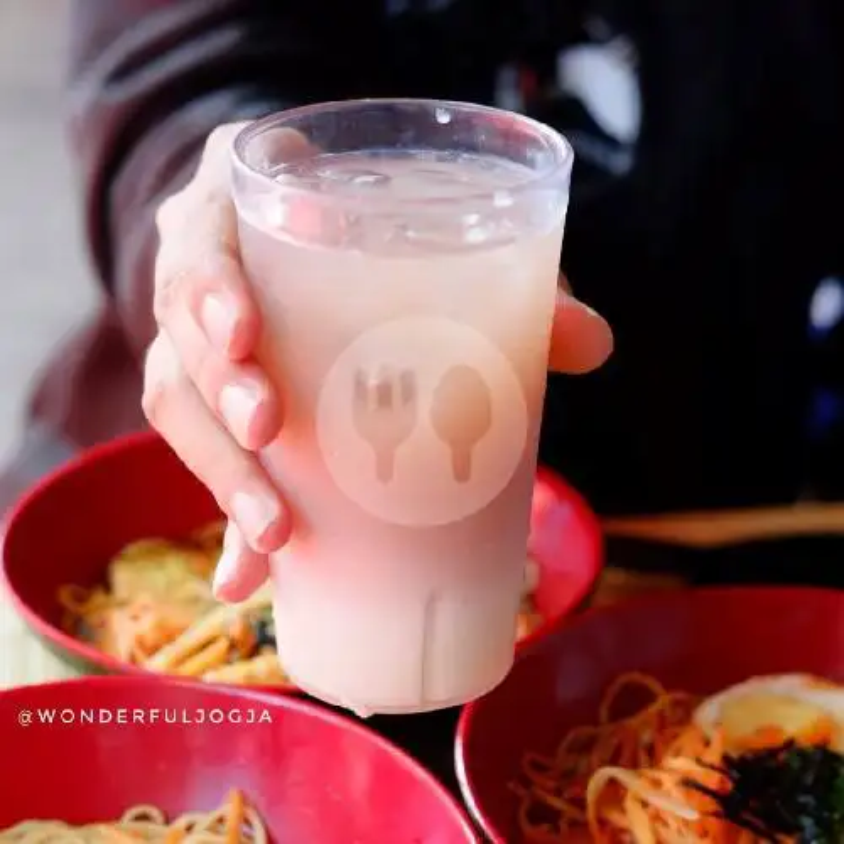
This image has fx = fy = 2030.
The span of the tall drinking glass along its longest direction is 14.1 centimeters.
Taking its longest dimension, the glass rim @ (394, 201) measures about 7.9 centimeters.
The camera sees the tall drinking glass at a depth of 45.8 centimeters.
